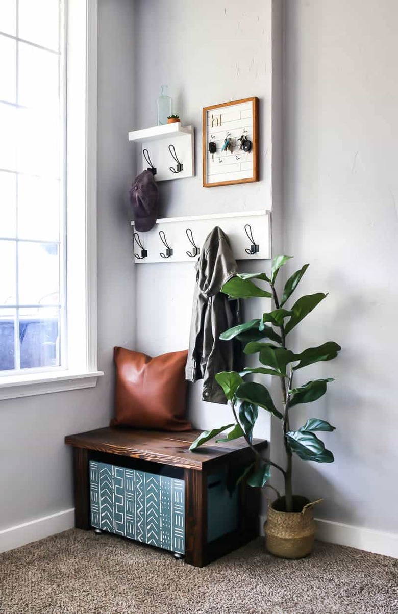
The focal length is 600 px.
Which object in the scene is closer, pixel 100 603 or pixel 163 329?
pixel 100 603

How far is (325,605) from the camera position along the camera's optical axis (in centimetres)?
225

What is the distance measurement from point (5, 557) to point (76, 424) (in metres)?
0.70

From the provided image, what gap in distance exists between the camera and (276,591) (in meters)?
2.35

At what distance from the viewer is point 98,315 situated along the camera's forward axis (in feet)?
10.6

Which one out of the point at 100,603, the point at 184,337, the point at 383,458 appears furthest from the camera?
the point at 184,337

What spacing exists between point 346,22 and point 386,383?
5.42 feet

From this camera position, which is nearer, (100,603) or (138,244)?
(100,603)

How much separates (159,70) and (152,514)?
2313 millimetres

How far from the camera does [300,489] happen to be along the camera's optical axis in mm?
2945

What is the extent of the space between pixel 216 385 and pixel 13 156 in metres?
1.51

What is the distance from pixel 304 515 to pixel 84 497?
3.59 ft

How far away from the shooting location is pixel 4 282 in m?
2.95

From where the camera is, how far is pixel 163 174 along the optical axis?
3.27 meters

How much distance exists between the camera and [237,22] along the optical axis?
3.00 metres

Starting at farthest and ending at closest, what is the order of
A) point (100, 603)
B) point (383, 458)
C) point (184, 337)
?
1. point (184, 337)
2. point (383, 458)
3. point (100, 603)

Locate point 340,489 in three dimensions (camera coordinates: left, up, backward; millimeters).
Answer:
(-660, -850, -2816)

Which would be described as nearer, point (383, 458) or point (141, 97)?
point (383, 458)

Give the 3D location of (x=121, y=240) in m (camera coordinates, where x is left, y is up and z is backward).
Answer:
(0.43, 0.37, -3.36)

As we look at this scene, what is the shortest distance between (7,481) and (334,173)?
208 cm

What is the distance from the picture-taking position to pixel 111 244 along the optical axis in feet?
10.8

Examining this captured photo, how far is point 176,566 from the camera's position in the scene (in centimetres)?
258

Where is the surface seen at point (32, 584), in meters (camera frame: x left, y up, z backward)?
(0.67, -1.11, -2.42)
